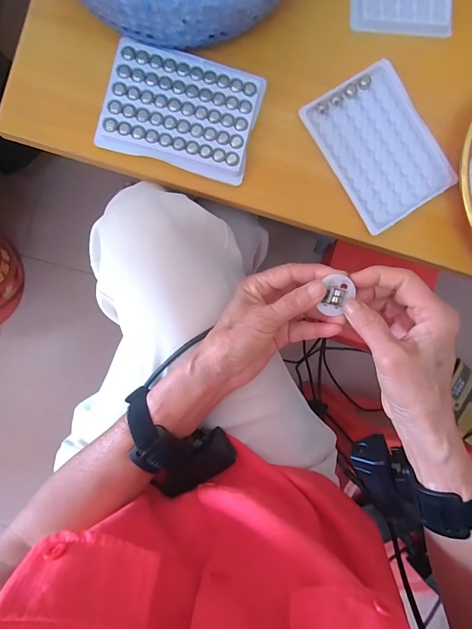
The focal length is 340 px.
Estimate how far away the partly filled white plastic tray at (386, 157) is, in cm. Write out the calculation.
Opposite edges: (340, 84), (416, 209)
True size ≈ 13.1 cm
Size in the image = sqrt((416 - 340)^2 + (209 - 84)^2) = 146 px
Distance from the camera = focal length * true size / size in the image = 340 * 13.1 / 146 = 30.5 cm
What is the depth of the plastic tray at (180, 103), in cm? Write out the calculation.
Opposite edges: (106, 89), (251, 130)
True size ≈ 12.9 cm
Size in the image = sqrt((251 - 106)^2 + (130 - 89)^2) = 151 px
Distance from the camera = focal length * true size / size in the image = 340 * 12.9 / 151 = 29.0 cm
